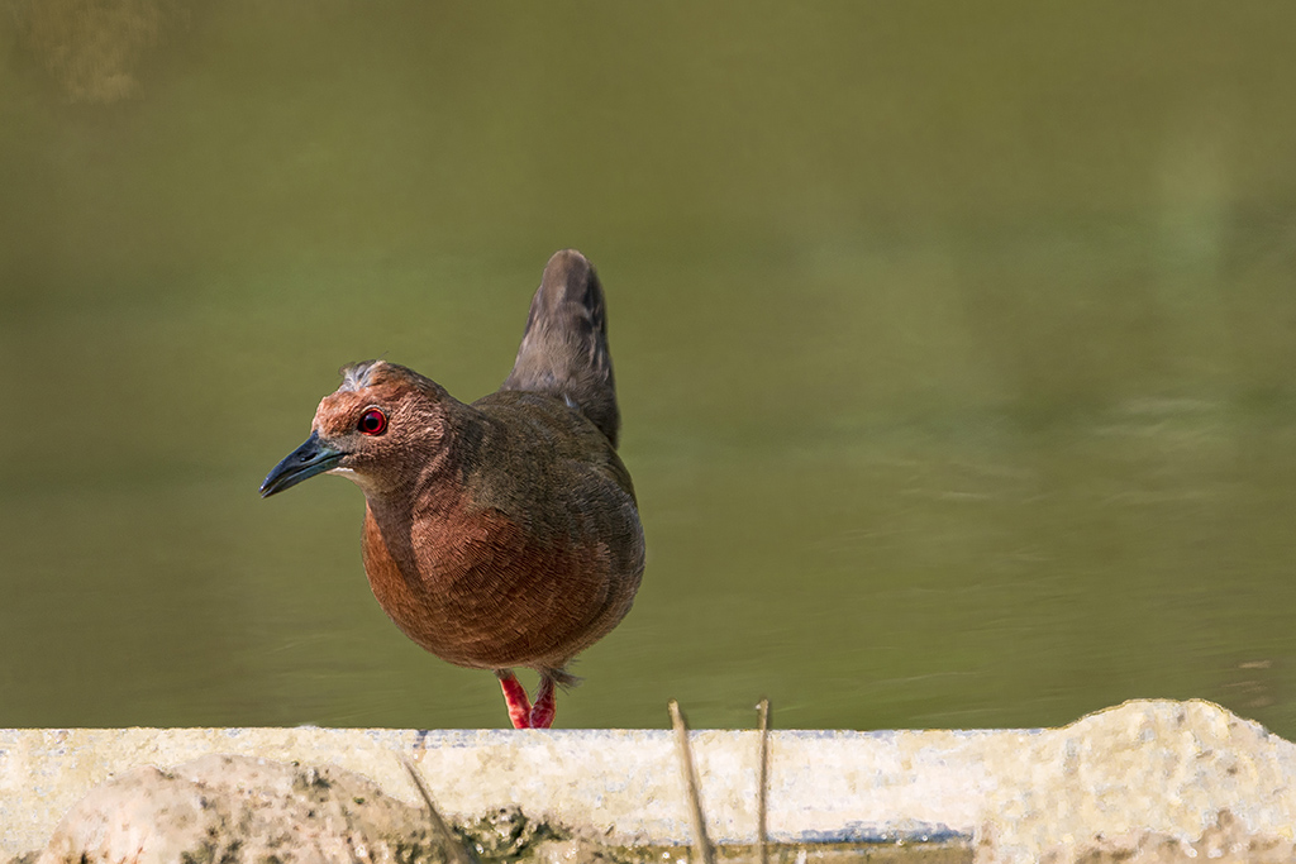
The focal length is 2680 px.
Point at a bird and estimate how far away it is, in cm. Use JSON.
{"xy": [494, 497], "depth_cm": 65.4}
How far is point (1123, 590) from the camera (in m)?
0.930
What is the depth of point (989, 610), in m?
0.918
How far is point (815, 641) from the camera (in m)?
0.898
